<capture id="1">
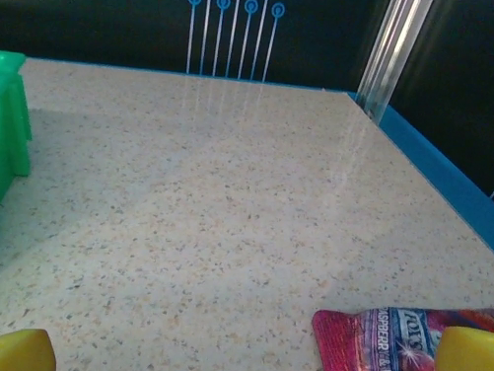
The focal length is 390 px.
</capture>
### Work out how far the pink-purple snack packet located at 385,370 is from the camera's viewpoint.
It's about 17.3 cm away.

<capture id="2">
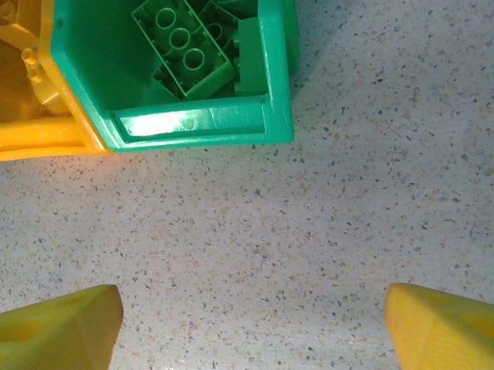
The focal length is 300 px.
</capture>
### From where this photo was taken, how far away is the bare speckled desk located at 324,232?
That's 18.4 cm.

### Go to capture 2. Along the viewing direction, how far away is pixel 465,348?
6.1 cm, roughly.

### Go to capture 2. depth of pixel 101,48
Around 18.0 cm.

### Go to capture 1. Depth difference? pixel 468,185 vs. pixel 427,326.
Close to 23.6 cm.

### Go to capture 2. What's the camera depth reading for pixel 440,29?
17.7 cm.

